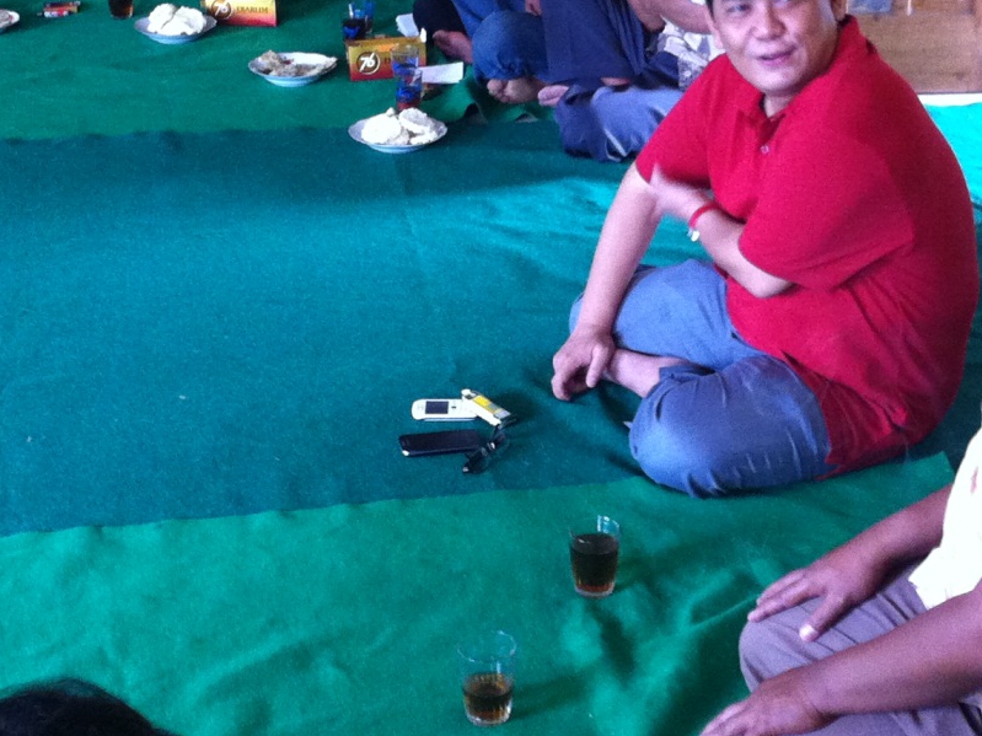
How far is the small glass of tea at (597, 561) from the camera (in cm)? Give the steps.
Edge pixels: (596, 516), (596, 597)
Real size across the line of sight ≈ 10.8 cm
Apparent size = 597 − 516 = 81 px
Focal length ≈ 2250 px
Depth = focal length × real size / apparent size = 2250 × 10.8 / 81 = 300.0 cm
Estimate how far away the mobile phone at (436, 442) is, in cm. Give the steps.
Edge pixels: (399, 445), (485, 439)
Real size across the line of sight ≈ 13.1 cm
Apparent size = √((485 − 399)² + (445 − 439)²) = 86 px
Depth = focal length × real size / apparent size = 2250 × 13.1 / 86 = 342.7 cm
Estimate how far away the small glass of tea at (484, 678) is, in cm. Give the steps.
Edge pixels: (488, 632), (487, 726)
Real size across the line of sight ≈ 11.3 cm
Apparent size = √((488 − 487)² + (726 − 632)²) = 94 px
Depth = focal length × real size / apparent size = 2250 × 11.3 / 94 = 270.5 cm
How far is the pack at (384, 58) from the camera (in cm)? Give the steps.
Edge pixels: (346, 61), (426, 53)
Real size across the line of sight ≈ 18.7 cm
Apparent size = √((426 − 346)² + (61 − 53)²) = 80 px
Depth = focal length × real size / apparent size = 2250 × 18.7 / 80 = 525.9 cm
